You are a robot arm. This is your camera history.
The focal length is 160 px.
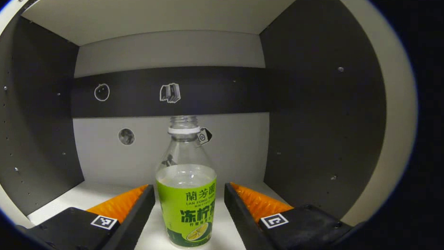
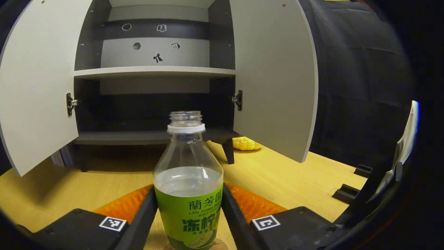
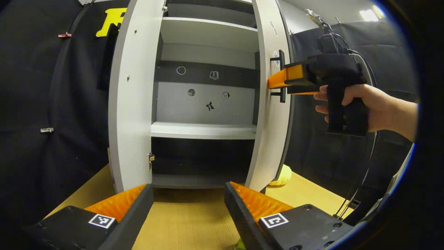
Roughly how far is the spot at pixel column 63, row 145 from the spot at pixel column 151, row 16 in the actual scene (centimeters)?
94.3
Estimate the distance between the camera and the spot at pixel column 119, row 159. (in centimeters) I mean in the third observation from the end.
28.2
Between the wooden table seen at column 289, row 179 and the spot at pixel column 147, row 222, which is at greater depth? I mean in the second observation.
wooden table seen at column 289, row 179
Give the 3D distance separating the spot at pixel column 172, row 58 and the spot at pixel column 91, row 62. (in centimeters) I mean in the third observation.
55.0
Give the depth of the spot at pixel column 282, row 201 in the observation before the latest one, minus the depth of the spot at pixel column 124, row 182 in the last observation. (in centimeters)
11.6
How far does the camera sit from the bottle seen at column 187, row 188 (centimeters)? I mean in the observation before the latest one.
10.0
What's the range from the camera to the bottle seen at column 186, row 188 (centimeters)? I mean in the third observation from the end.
12.1
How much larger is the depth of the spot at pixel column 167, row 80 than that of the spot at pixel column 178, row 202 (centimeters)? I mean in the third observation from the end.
16.6
